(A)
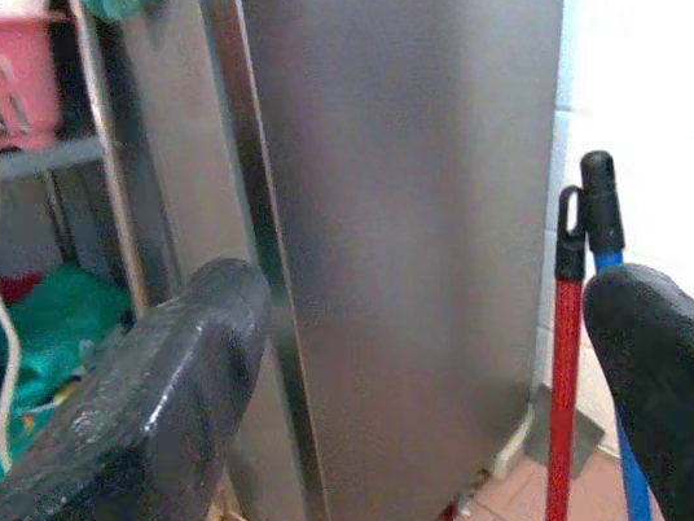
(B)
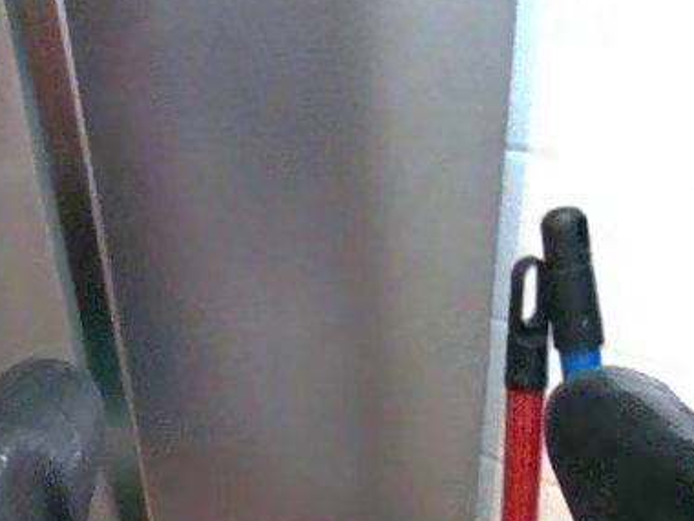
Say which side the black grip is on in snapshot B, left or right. Right
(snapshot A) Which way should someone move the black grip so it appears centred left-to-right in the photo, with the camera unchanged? Left
